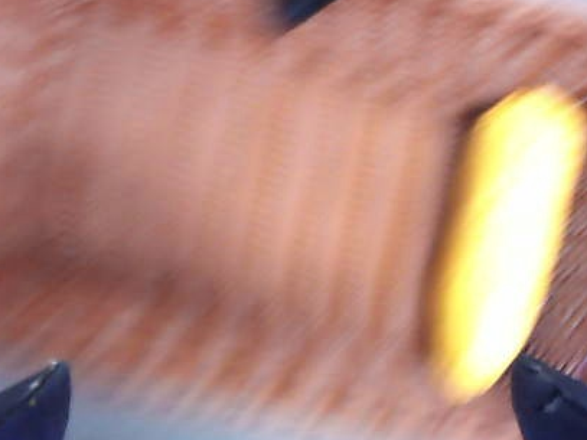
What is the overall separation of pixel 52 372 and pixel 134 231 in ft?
0.758

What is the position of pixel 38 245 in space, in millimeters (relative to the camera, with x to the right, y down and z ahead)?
(-128, 13, 329)

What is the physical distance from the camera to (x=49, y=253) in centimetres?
33.1

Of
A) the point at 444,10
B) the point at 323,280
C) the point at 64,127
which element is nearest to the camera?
the point at 444,10

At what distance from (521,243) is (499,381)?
7.7cm

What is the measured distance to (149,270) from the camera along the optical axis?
342 millimetres

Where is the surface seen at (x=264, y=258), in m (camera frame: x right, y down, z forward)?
(-0.015, 0.021, 0.349)

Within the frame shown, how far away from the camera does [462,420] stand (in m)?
0.350

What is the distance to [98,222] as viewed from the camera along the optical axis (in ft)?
1.103

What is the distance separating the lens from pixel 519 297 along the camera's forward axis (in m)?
0.319

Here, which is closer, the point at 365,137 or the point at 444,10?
the point at 444,10

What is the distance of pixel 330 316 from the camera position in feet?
1.178

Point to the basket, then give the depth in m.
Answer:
[182,188], 0.342 m

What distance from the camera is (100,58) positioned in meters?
0.329

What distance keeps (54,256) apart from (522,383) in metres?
0.268

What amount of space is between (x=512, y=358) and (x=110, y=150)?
9.08 inches

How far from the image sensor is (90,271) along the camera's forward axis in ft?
1.102

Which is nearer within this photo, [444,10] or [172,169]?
[444,10]
